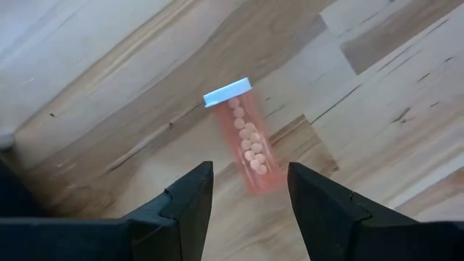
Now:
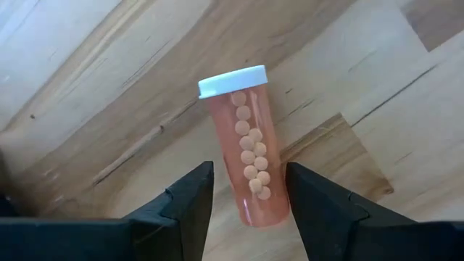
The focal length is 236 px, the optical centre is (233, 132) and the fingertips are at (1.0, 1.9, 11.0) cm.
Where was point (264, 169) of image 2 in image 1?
[260, 152]
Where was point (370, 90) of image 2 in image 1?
[322, 98]
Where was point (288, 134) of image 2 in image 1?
[269, 128]
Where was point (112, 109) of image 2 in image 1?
[129, 109]
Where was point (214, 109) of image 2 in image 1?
[217, 112]
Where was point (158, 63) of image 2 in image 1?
[170, 73]
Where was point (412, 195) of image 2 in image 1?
[350, 171]
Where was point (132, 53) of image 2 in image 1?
[149, 64]
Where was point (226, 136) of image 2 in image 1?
[228, 130]
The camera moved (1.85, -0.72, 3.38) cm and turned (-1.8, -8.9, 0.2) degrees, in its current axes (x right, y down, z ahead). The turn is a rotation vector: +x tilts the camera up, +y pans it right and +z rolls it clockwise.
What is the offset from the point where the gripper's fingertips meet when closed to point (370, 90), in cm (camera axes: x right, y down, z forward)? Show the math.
Same point in image 1: (322, 98)
Lens distortion: small
Corrected for the turn = (322, 98) rotated by (1.8, 8.9, -0.2) degrees = (367, 87)
Disparity in x = 367 − 370 = -3 px, too small to triangulate
Depth ≈ 9.2 cm
Right of the camera = (x − centre x) × depth ÷ focal length = (370 − 233) × 9.2 ÷ 236 = 5.3 cm
Down from the camera = (y − centre y) × depth ÷ focal length = (90 − 132) × 9.2 ÷ 236 = -1.6 cm
From the fingertips = (right, down, depth) − fingertips = (5.3, -1.6, 9.2) − (1.0, 1.9, 11.0) = (4.3, -3.5, -1.8) cm
Between the fingers? no
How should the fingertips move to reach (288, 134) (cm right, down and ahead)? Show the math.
Same point in image 1: (269, 128)
Lens distortion: small
Corrected for the turn = (269, 128) rotated by (1.8, 8.9, -0.2) degrees = (308, 120)
Disparity in x = 308 − 288 = 20 px
Pixels from centre = 308 − 233 = 75 px
Depth = (focal length × move right − pixels from centre × move ahead) ÷ disparity = (236 × 1.85 − 75 × 3.38) ÷ 20 = (436.6 − 253.5) ÷ 20 = 183.1 ÷ 20 = 9.2 cm
Right of the camera = (x − centre x) × depth ÷ focal length = (288 − 233) × 9.2 ÷ 236 = 2.1 cm
Down from the camera = (y − centre y) × depth ÷ focal length = (134 − 132) × 9.2 ÷ 236 = 0.1 cm
From the fingertips = (right, down, depth) − fingertips = (2.1, 0.1, 9.2) − (1.0, 1.9, 11.0) = (1.1, -1.8, -1.8) cm
Between the fingers? no
